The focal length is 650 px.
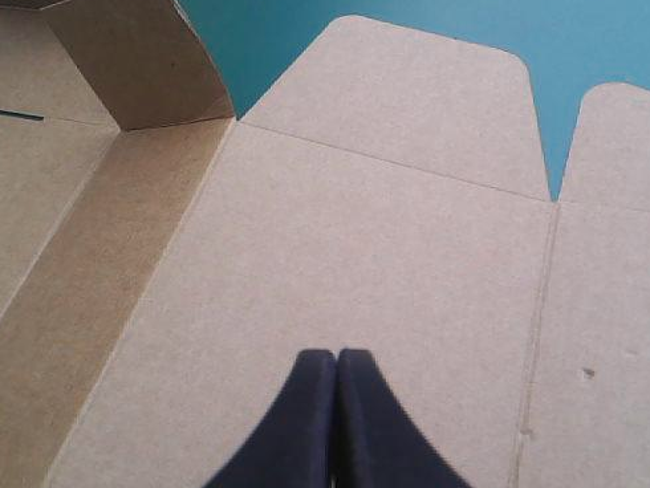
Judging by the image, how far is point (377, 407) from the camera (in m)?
0.096

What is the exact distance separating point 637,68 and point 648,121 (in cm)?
4.4

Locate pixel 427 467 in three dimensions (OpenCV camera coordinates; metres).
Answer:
(0.013, 0.027, 0.082)

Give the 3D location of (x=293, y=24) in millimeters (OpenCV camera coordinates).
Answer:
(-22, -155, 459)

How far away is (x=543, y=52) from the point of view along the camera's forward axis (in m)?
0.409

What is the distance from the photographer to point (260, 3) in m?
0.477

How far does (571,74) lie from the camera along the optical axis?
395 millimetres

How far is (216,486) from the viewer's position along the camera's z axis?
3.02 inches

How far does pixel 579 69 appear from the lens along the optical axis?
39.7 centimetres

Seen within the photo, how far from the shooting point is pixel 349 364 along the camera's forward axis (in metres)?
0.112

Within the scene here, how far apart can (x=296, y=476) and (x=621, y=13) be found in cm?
42.7

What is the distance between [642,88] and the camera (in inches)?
15.07

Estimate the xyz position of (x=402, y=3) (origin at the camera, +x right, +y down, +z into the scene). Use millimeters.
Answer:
(54, -168, 454)

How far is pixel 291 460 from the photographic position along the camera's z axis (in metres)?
0.082
